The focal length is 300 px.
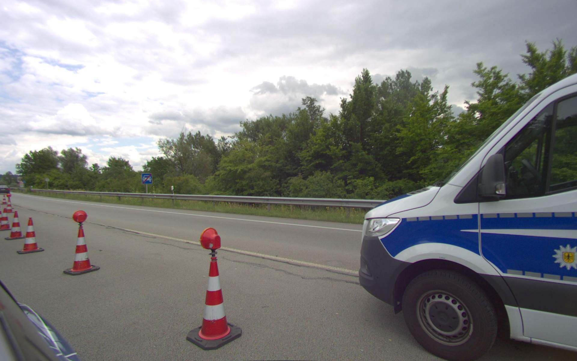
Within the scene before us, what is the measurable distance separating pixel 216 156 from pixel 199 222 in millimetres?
66780

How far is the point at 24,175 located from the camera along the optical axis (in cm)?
7056

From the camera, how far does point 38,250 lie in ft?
22.0

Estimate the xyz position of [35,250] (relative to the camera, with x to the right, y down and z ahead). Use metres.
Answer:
(-5.54, 1.55, 6.69)

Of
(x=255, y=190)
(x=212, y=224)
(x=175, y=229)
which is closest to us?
(x=175, y=229)

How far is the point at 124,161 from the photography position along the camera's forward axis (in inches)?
2520

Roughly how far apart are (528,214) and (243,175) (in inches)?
751

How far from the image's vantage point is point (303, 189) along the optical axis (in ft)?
55.5

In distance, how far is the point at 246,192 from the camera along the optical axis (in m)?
20.0

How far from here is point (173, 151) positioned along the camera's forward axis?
164 feet

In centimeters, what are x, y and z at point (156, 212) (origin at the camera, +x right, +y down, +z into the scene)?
(-672, 167, 1576)

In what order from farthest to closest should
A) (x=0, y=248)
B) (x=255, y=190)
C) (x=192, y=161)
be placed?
1. (x=192, y=161)
2. (x=255, y=190)
3. (x=0, y=248)

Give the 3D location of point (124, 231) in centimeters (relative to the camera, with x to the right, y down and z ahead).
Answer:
(-505, 159, 948)

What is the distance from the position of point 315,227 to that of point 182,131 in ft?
160

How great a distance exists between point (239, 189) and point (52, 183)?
62611 millimetres

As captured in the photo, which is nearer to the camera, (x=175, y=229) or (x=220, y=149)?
(x=175, y=229)

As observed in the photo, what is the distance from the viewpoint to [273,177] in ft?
76.6

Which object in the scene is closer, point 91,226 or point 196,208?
point 91,226

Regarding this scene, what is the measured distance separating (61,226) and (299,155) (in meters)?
14.1

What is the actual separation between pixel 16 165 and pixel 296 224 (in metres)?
87.1

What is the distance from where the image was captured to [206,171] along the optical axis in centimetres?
5473

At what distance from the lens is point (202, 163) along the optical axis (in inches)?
2014
